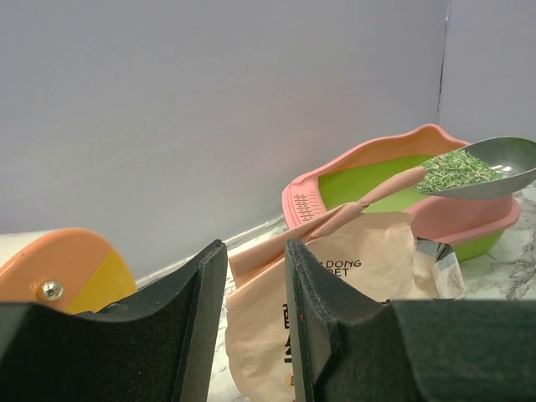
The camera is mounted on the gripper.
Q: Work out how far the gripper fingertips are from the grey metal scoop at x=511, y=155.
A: 0.372 meters
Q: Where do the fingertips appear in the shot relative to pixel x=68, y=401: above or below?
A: Above
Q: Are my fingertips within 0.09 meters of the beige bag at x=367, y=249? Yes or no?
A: No
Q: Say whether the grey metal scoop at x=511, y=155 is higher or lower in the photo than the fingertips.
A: Higher
